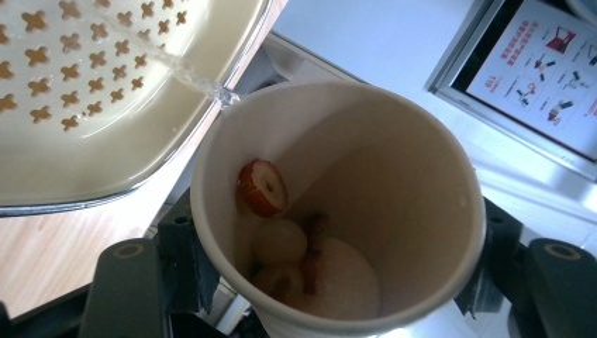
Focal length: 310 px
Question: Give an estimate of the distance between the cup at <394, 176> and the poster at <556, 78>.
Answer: about 160.6 cm

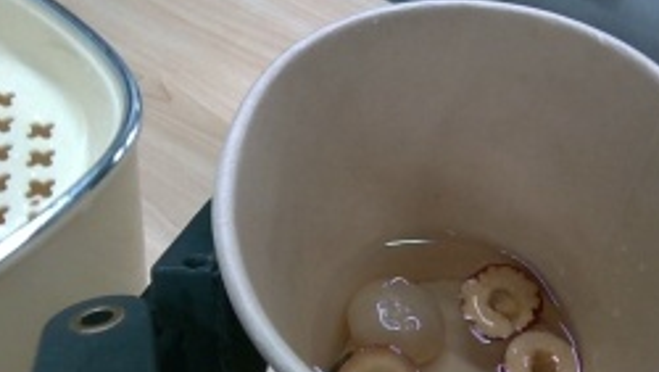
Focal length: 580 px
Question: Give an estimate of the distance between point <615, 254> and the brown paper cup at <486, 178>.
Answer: about 3.6 cm

